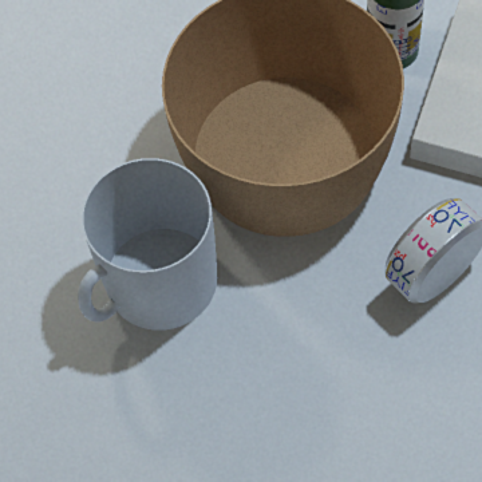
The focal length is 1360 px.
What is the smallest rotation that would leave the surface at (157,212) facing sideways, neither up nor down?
approximately 2°
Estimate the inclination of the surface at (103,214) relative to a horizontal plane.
approximately 89°
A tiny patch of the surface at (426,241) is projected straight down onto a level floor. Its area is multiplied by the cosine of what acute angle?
approximately 23°
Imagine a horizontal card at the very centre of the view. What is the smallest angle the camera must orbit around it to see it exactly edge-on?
approximately 62°
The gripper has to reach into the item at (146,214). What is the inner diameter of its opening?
approximately 93 millimetres
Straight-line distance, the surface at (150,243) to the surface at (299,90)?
approximately 192 millimetres
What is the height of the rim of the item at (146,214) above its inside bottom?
approximately 105 millimetres
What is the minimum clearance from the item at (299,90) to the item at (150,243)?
approximately 12 millimetres
